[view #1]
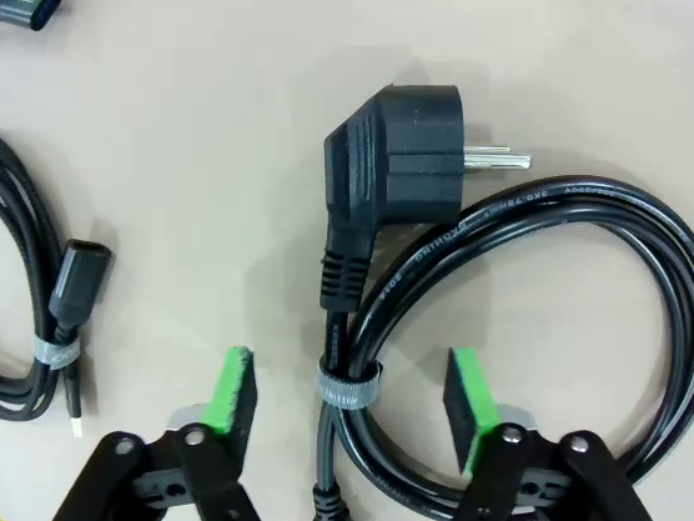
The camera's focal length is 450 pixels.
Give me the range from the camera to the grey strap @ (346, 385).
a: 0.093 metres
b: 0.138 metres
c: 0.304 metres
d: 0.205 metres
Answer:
b
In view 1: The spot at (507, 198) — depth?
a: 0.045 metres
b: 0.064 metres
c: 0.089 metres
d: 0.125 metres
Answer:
d
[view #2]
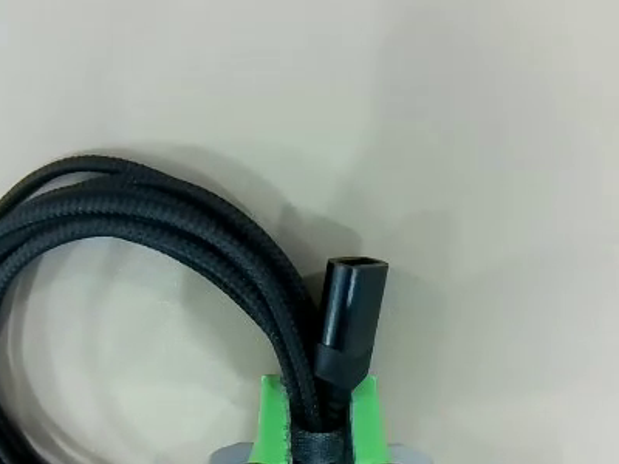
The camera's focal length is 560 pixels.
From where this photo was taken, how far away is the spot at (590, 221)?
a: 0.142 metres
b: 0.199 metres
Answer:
a
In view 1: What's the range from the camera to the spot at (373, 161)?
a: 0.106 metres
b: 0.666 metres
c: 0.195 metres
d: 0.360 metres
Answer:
a
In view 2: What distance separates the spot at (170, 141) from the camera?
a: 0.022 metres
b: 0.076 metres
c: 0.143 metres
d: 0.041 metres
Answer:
c
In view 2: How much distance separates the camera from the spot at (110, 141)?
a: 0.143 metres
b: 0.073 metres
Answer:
a
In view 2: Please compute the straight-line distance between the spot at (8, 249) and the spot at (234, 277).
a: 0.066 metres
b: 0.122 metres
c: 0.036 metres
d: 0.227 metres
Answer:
a
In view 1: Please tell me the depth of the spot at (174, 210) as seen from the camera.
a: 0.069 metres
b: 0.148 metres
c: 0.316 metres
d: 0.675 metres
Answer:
b
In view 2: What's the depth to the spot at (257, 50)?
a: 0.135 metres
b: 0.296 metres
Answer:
a
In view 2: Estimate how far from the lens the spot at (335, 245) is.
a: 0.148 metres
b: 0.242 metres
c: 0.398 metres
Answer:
a
